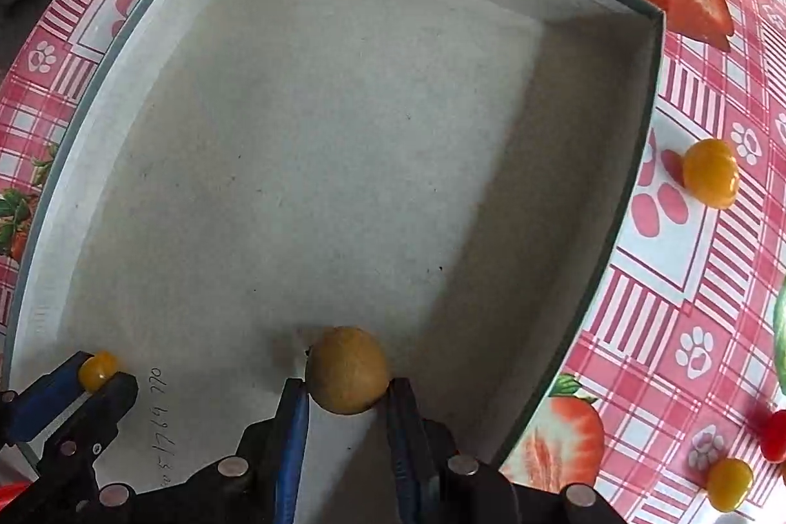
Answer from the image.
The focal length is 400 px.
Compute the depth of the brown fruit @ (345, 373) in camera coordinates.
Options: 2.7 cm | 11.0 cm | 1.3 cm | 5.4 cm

11.0 cm

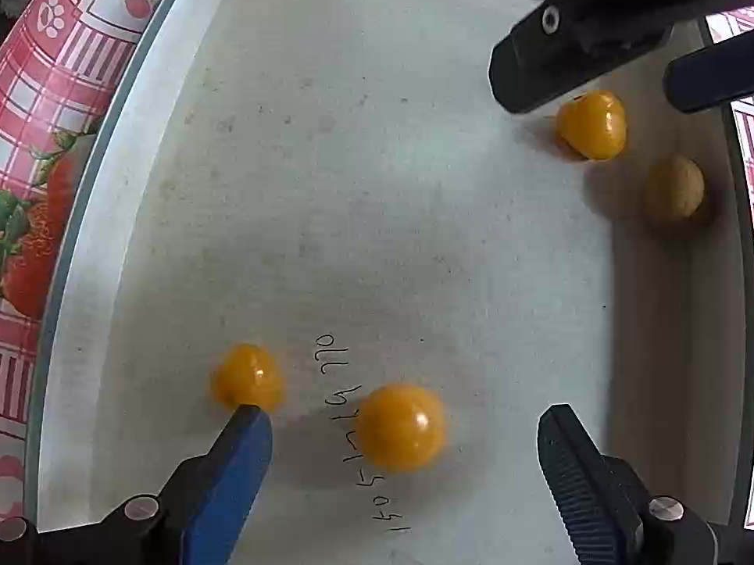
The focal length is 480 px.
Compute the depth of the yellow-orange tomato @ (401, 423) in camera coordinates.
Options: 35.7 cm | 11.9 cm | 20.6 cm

11.9 cm

